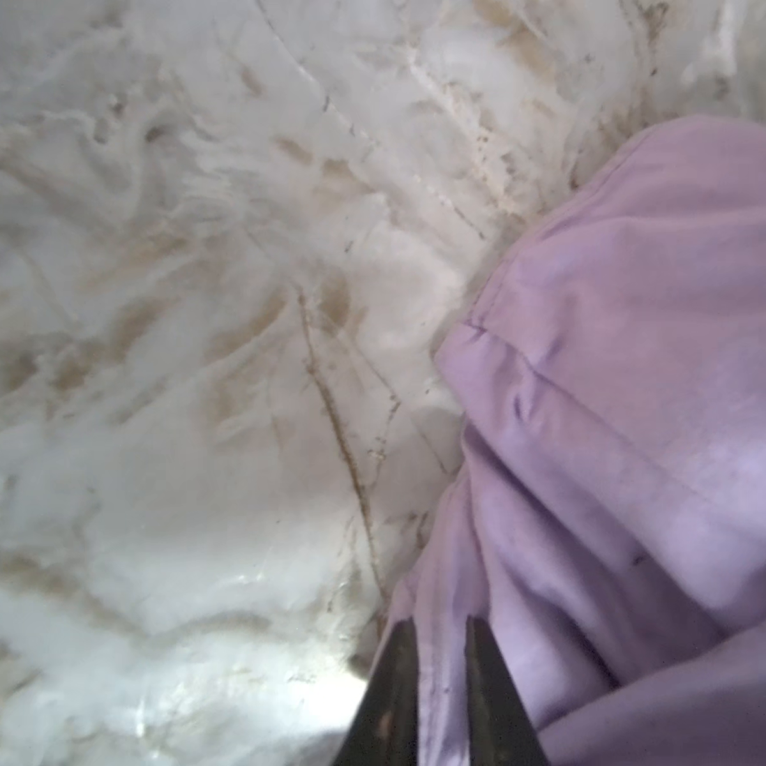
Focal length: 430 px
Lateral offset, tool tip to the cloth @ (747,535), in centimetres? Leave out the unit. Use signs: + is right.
+6.4
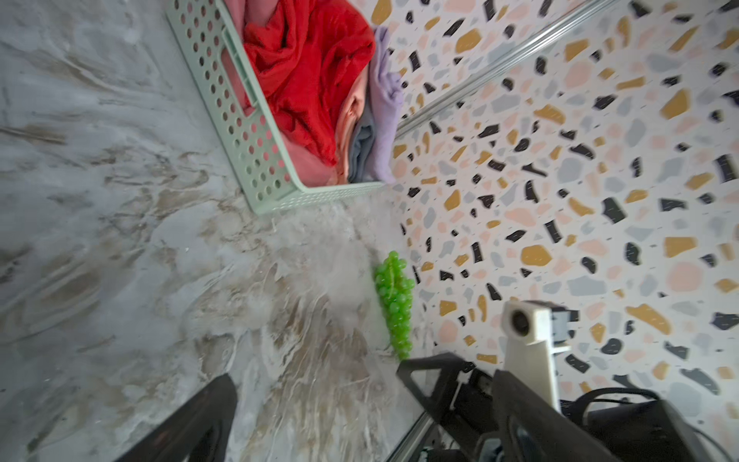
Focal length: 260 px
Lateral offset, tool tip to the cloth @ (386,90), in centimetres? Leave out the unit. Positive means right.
+3.3
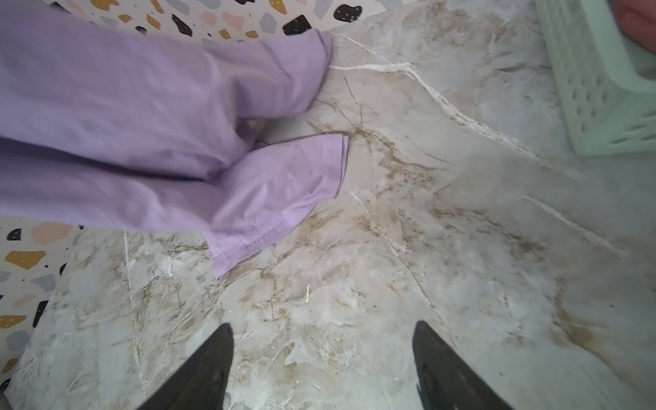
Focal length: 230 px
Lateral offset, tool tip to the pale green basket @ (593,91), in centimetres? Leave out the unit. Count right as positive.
+19.2
